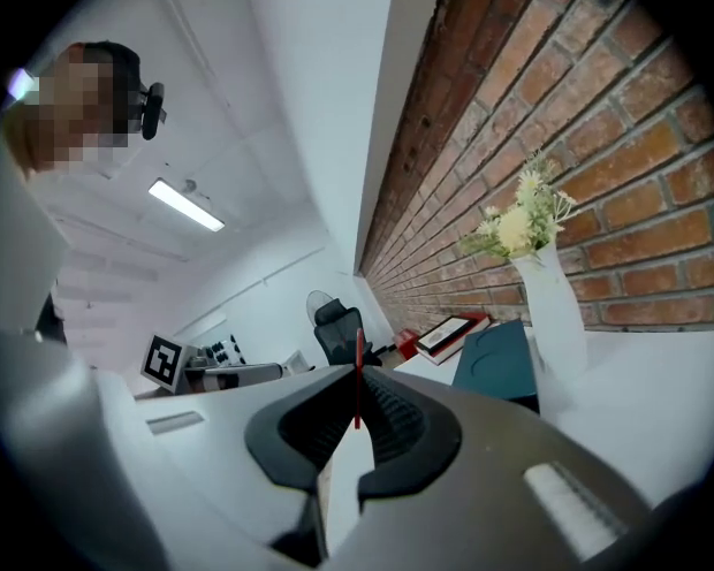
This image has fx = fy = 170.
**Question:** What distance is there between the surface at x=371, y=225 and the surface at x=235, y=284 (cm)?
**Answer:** approx 292.0 centimetres

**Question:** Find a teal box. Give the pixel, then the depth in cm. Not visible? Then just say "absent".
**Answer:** x=501, y=356, 26.3 centimetres

